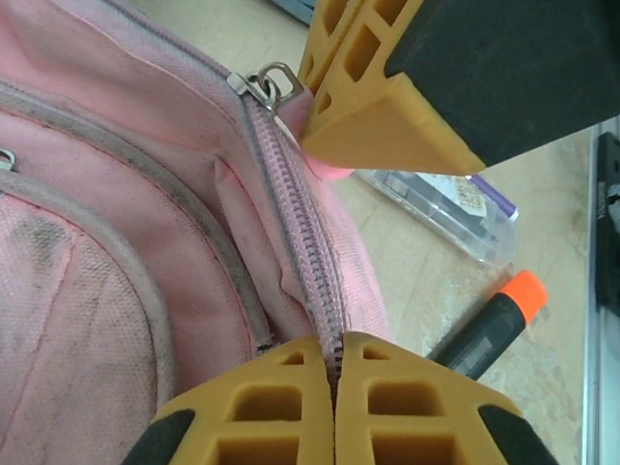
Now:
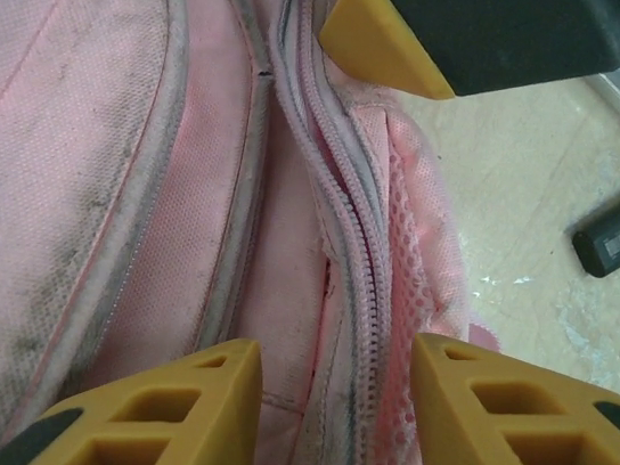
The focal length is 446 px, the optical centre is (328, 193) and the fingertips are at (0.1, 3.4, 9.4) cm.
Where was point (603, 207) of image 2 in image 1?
[452, 332]
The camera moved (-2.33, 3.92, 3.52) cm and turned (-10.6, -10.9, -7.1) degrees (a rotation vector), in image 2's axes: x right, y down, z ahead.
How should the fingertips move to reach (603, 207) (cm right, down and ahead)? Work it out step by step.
Same point in image 1: (452, 332)
Lens distortion: small
Corrected for the turn = (452, 332) rotated by (10.6, 10.9, 7.1) degrees = (528, 272)
Parallax in x = 528 − 603 = -75 px
Pixels from centre = 528 − 328 = 200 px
Depth = (focal length × move right − pixels from centre × move ahead) ÷ parallax = (446 × (-2.33) − 200 × 3.52) ÷ (-75) = (-1039.18 − 704) ÷ (-75) = -1743.18 ÷ (-75) = 23.2 cm
Right of the camera ≈ 14.5 cm
Down from the camera ≈ 0.8 cm
Offset = (right, down, depth) − fingertips = (14.5, 0.8, 23.2) − (0.1, 3.4, 9.4) = (14.4, -2.6, 13.8) cm
Would the fingertips close on that exact spot? no
